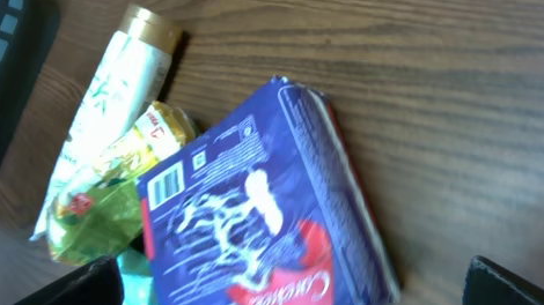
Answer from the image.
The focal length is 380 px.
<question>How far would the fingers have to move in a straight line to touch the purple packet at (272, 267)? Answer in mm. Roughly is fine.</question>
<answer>75 mm</answer>
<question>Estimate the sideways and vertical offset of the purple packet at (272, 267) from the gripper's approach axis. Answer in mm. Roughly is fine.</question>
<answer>left: 8 mm, then down: 49 mm</answer>
